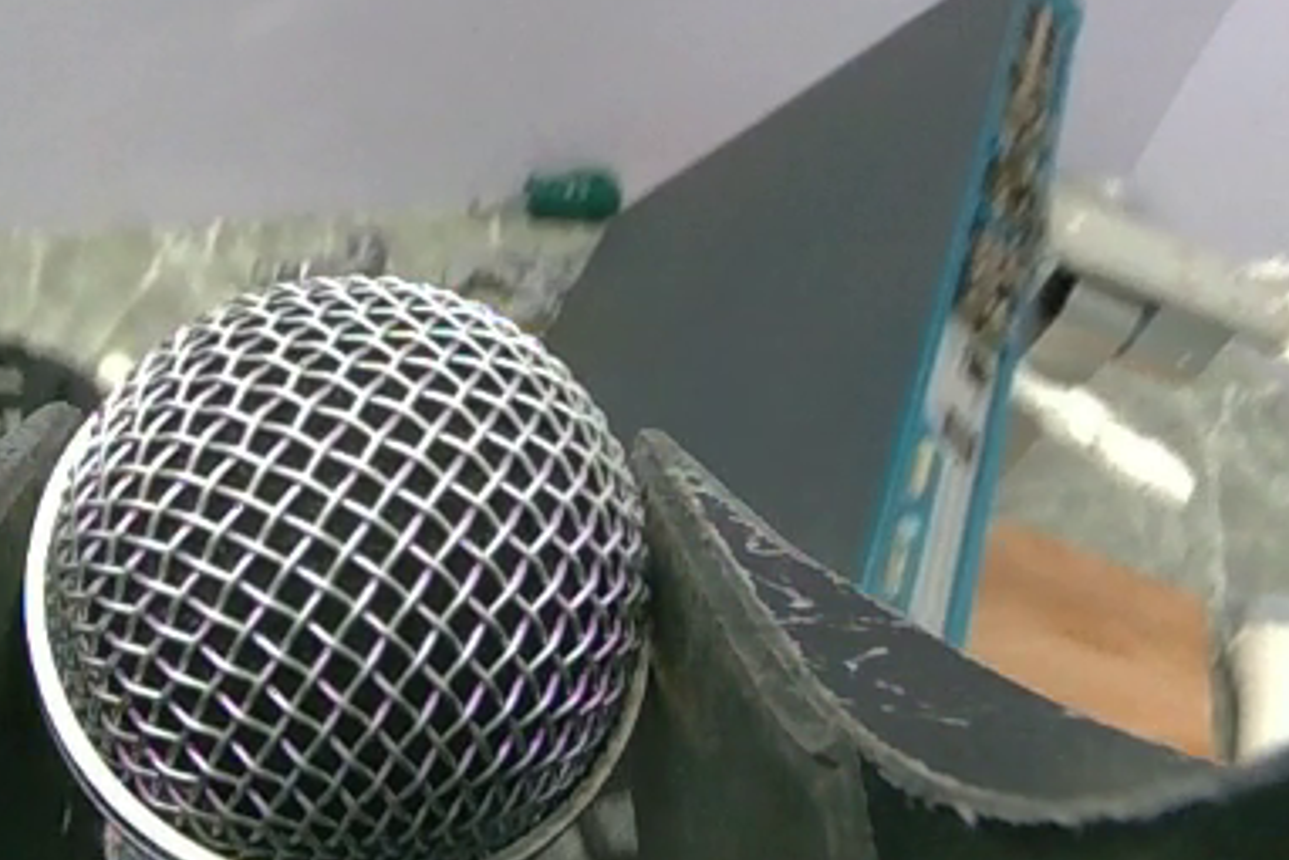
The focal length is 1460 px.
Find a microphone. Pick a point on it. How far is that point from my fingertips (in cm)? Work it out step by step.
Where the fingertips would meet: pixel (368, 450), depth ≈ 14.9 cm
Microphone: pixel (339, 591), depth ≈ 10.3 cm
Forward = object depth - fingertip depth = 10.3 - 14.9 = -4.6 cm
Right of the fingertips ≈ 0.0 cm
Down from the fingertips ≈ 0.5 cm
Straight-line distance = √(forward² + right² + down²) = √((-4.6)² + 0.0² + 0.5²) = 4.6 cm
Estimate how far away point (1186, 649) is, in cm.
74.1
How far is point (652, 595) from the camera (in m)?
0.118
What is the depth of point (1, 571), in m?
0.109
